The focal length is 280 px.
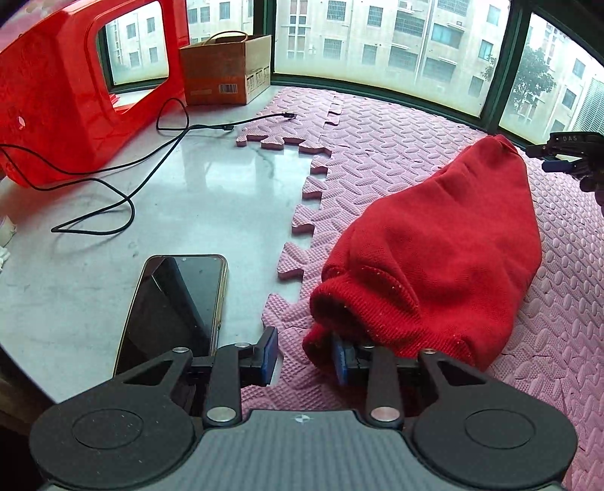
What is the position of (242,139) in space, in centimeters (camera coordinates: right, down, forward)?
(-9.2, -19.0, 38.3)

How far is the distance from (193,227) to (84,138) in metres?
0.249

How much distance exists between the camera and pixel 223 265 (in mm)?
226

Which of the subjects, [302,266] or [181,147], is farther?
[181,147]

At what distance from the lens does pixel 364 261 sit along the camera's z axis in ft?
0.420

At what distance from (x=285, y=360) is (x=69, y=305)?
0.211 metres

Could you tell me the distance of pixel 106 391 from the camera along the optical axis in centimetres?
5.7

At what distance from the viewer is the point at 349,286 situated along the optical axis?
126 millimetres

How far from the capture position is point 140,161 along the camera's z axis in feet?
1.160

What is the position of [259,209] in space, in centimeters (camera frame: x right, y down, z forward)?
(-4.6, -6.0, 28.9)

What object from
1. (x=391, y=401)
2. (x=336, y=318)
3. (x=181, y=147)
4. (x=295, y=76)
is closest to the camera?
(x=391, y=401)

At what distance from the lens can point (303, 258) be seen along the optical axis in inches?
9.29

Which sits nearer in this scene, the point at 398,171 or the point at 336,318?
the point at 336,318

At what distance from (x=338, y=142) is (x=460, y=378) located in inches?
14.99

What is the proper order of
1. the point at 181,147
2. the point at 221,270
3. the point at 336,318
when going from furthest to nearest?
the point at 181,147
the point at 221,270
the point at 336,318

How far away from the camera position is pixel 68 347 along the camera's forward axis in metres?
0.168

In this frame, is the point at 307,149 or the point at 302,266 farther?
the point at 307,149

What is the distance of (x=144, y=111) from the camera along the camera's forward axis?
1.313 ft

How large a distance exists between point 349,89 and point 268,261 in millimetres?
575

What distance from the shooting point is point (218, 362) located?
8.7 centimetres

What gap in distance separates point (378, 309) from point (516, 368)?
0.170m

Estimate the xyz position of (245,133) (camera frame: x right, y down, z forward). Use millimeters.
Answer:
(-90, -206, 396)

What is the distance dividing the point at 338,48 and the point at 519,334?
703mm
